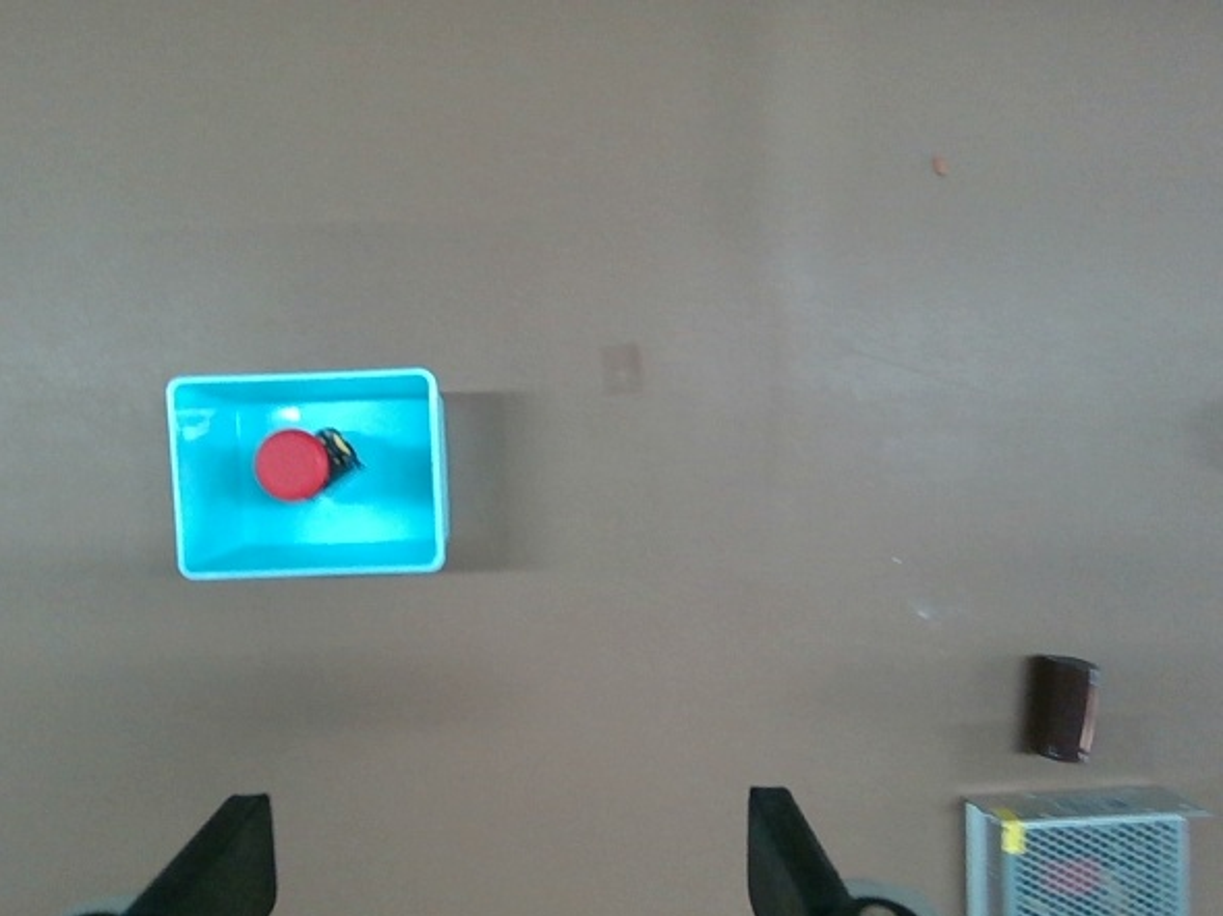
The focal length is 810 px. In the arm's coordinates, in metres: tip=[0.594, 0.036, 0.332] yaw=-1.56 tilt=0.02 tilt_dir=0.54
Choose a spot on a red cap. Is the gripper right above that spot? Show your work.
Red cap: pixel (291, 456)
Where the gripper would land: (555, 564)
Gap right in the image ≈ -0.135 m
Gap up in the image ≈ 0.071 m
Image right, in the arm's axes = (cos(yaw), sin(yaw)) = (cos(-1.56), sin(-1.56)) = (0.011, -1.000)
Image up, in the arm's axes = (-sin(yaw), cos(yaw)) = (1.000, 0.011)
Move = gap right × image right + gap up × image up = -0.135 × (0.011, -1.000) + 0.071 × (1.000, 0.011) = (0.070, 0.136) m
New position = tip + move = (0.594, 0.036) + (0.070, 0.136) = (0.664, 0.172) m
Length of the move = √(0.070² + 0.136²) = 0.153 m
Lined up (within 0.02 m)? 0.153 ≥ 0.02, so no
